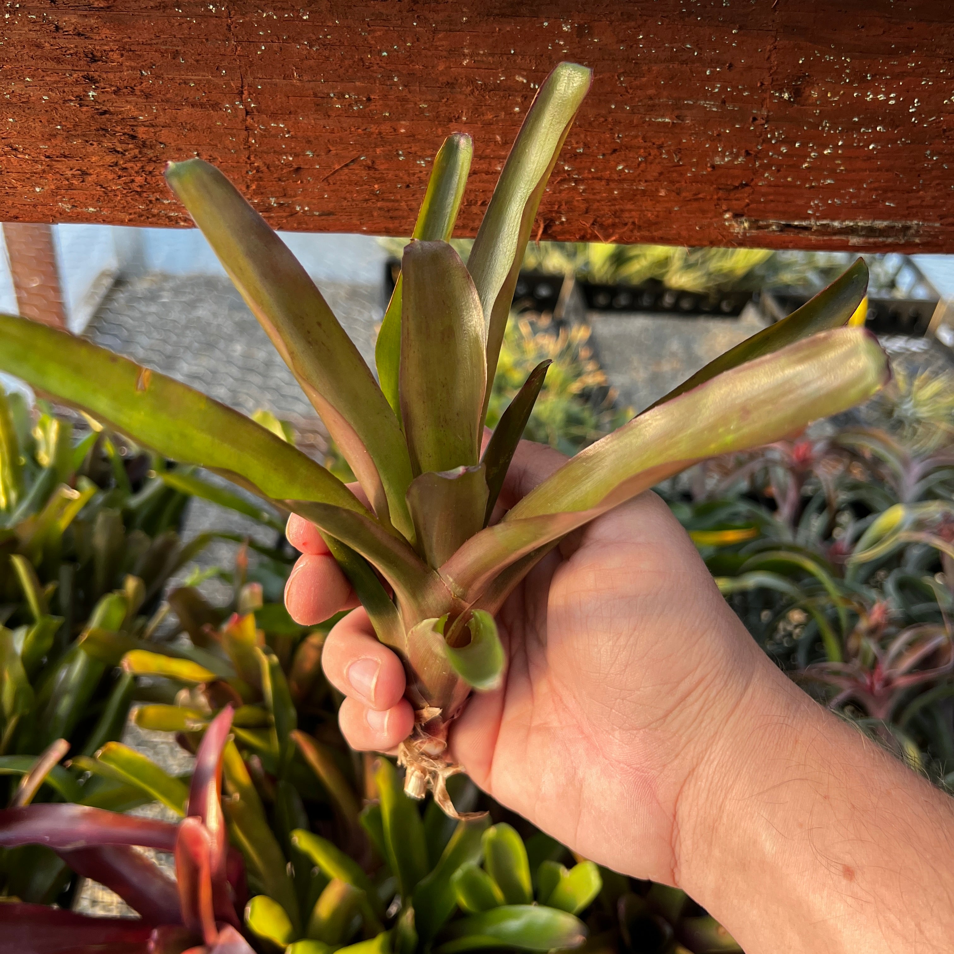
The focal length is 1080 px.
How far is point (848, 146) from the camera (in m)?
0.410
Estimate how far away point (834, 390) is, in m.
0.265
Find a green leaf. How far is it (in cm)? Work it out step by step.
Location: (681, 443)
Opposite edges: (444, 565), (876, 344)
Size in pixels = √((876 − 444)² + (565 − 344)²) = 485 px
True size ≈ 12.7 cm
Distance from the camera = focal length × true size ÷ size in pixels = 1080 × 12.7 ÷ 485 = 28.3 cm
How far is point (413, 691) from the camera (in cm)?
39.6
